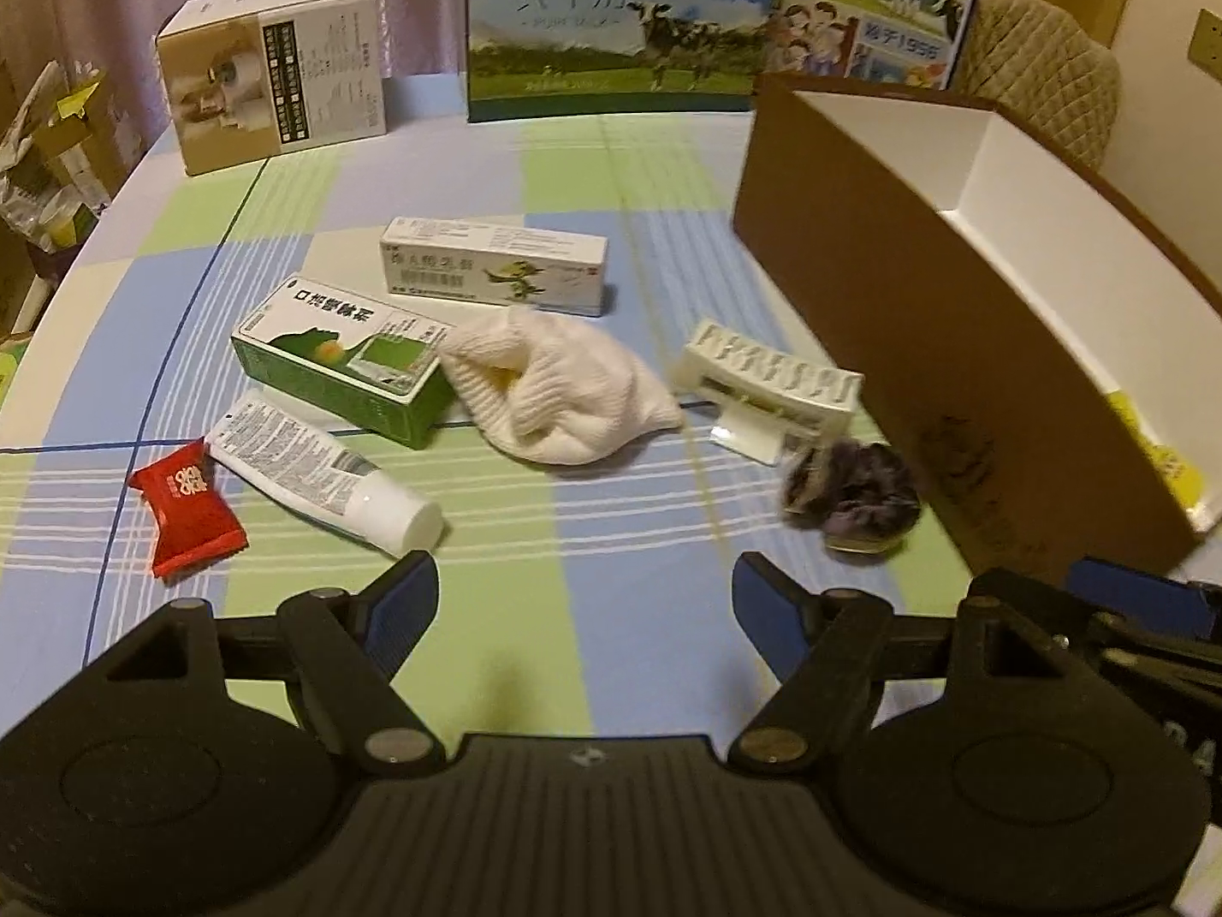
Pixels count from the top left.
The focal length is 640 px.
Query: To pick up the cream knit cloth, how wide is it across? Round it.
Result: 8 cm
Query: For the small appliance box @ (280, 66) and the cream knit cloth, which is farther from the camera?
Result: the small appliance box
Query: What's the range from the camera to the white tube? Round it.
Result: 26 cm
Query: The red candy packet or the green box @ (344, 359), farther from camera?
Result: the green box
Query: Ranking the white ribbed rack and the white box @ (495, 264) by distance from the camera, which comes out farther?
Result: the white box
